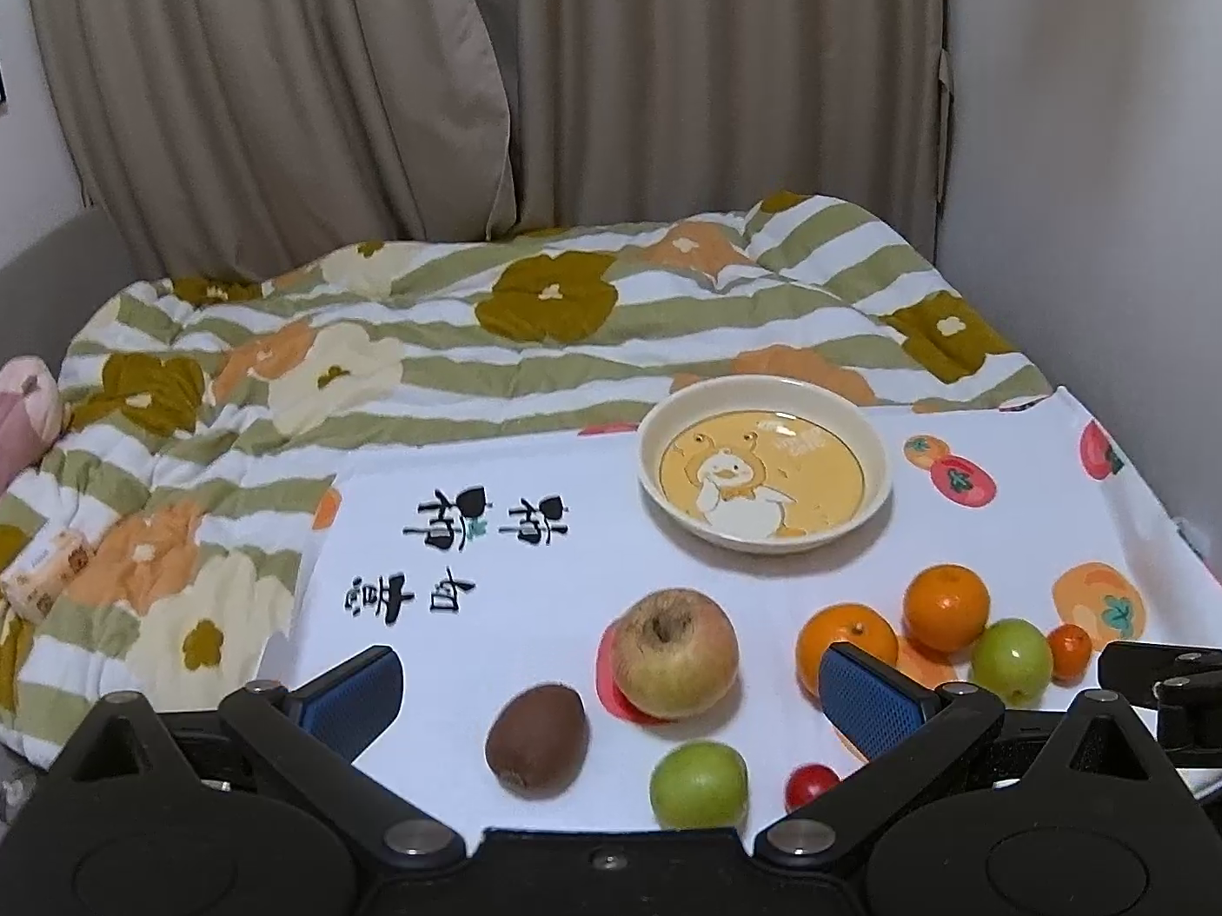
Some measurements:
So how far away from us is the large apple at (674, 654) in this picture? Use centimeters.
It's about 33 cm away.
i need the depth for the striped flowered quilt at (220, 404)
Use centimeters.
About 100 cm.
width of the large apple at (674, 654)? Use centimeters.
That'd be about 7 cm.
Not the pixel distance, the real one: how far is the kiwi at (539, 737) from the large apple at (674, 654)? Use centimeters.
About 8 cm apart.
